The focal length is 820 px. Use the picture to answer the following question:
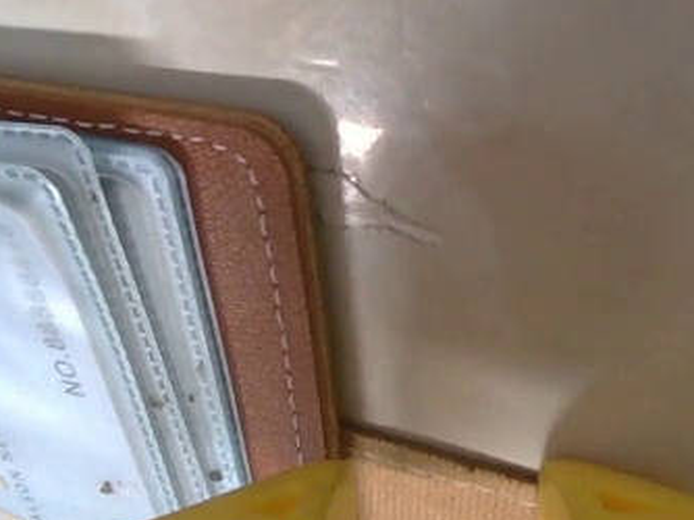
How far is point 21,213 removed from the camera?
0.09 m

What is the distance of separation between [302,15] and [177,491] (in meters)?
0.07

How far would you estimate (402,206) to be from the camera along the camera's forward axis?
0.261ft

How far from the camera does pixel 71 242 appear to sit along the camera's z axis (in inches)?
3.46

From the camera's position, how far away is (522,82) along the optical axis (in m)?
0.07

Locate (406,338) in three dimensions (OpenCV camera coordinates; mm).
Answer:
(7, 8, 89)

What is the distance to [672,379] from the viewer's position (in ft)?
0.25

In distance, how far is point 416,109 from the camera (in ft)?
0.24

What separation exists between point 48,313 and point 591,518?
61 mm

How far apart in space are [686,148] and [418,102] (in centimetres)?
2.3

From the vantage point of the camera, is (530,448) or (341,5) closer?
(341,5)

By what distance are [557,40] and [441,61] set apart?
0.01 metres

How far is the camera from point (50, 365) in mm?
101

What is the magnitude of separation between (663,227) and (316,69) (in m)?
0.03

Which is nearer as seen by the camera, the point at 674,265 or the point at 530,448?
the point at 674,265

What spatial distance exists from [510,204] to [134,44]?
4.0 cm

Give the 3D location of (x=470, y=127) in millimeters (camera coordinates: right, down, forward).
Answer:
(11, -12, 71)

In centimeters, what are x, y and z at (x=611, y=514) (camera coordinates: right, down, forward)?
(2.5, 2.4, 7.6)

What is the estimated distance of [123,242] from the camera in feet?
0.29

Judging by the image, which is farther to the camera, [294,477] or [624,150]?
[294,477]

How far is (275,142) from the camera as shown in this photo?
0.08 metres
